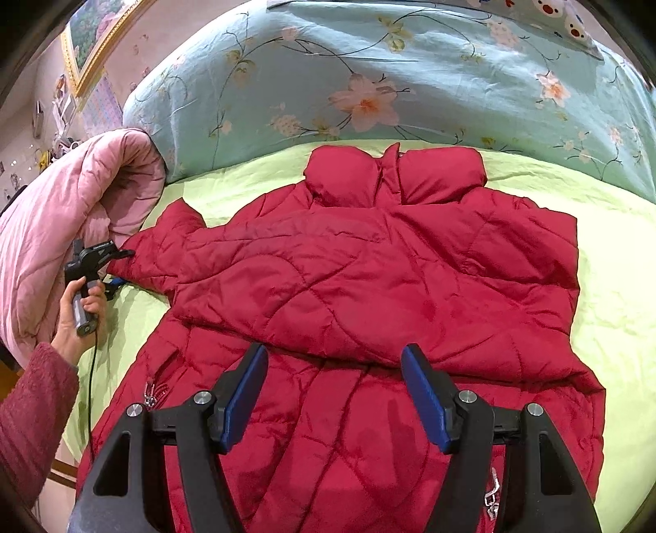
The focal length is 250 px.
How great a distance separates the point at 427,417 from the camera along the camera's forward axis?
74mm

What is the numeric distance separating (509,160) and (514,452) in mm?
401

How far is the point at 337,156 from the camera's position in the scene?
1.101 ft

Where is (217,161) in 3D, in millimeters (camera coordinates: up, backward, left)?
(271, -488, 259)

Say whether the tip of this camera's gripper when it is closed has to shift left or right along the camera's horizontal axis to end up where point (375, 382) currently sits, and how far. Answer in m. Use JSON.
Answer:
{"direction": "right", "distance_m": 0.031}

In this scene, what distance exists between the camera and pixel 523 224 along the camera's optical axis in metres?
0.17

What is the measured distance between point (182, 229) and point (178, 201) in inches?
4.24

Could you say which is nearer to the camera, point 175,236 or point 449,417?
point 449,417

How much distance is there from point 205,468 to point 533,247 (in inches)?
9.65

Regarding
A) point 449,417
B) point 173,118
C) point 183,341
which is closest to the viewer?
point 449,417

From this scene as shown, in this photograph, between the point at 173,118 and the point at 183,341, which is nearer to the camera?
the point at 183,341

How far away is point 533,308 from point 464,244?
8.5 centimetres

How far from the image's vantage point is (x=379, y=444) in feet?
0.46

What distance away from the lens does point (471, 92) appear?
0.25 meters

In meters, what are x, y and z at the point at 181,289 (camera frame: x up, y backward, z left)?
(-0.009, -0.256, 0.173)

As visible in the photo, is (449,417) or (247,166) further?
(247,166)

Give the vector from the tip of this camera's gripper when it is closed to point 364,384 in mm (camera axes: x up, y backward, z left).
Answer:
(-40, -48, -23)

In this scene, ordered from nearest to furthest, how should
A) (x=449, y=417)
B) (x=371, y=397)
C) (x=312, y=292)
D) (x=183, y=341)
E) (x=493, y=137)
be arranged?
(x=449, y=417) < (x=371, y=397) < (x=312, y=292) < (x=183, y=341) < (x=493, y=137)

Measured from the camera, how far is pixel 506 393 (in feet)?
0.43

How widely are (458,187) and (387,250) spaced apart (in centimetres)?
14.4

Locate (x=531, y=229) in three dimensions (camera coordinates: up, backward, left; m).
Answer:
(0.044, -0.163, -0.169)

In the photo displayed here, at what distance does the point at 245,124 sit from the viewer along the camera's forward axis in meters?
0.40

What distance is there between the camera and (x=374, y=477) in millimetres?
124

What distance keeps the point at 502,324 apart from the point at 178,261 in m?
0.34

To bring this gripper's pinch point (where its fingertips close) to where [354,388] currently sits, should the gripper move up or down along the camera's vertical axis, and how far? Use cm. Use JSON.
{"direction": "down", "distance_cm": 4.3}

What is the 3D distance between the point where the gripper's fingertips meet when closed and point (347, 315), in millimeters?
57

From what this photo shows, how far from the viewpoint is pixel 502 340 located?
14.2cm
